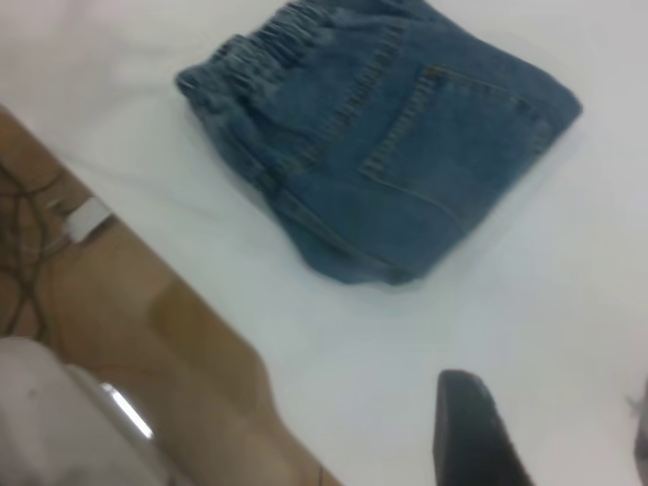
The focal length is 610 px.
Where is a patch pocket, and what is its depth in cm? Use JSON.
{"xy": [464, 136], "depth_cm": 51.6}
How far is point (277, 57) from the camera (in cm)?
54.0
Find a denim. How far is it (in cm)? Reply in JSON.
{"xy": [381, 127], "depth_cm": 51.9}
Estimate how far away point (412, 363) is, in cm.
45.9
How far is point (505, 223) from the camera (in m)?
0.498
